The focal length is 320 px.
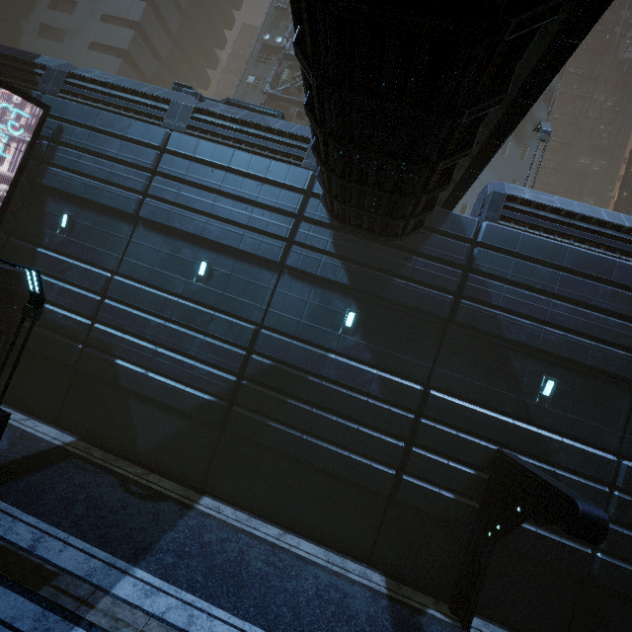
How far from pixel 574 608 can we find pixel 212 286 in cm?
1529

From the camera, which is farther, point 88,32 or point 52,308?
point 88,32

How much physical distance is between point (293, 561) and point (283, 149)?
13.7 m

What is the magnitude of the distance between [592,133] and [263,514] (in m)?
68.9

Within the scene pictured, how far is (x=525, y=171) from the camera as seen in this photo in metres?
24.9

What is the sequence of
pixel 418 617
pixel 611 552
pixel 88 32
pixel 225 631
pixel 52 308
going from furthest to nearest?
pixel 88 32 > pixel 52 308 > pixel 611 552 > pixel 418 617 > pixel 225 631

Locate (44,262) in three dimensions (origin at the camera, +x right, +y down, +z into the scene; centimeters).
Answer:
(-1037, -206, 1209)

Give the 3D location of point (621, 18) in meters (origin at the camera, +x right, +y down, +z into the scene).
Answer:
(49.15, -47.87, 50.81)

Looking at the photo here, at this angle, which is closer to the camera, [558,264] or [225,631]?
[225,631]

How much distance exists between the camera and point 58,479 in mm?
9023

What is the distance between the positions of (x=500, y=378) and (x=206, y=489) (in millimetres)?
10493

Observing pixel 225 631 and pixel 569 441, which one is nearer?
pixel 225 631

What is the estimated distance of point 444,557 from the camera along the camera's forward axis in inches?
389

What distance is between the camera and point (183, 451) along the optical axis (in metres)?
11.0

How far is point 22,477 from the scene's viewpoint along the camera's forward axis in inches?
339

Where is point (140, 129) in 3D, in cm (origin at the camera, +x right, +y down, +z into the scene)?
(-682, -724, 1229)

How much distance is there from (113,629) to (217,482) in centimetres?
505

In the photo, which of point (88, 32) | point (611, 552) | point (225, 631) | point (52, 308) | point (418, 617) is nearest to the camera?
point (225, 631)

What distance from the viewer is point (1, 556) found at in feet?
20.8

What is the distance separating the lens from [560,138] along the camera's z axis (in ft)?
163

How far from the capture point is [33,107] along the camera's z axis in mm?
12922

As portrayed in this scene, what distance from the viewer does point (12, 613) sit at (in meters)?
5.48

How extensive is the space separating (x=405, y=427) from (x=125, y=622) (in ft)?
26.4
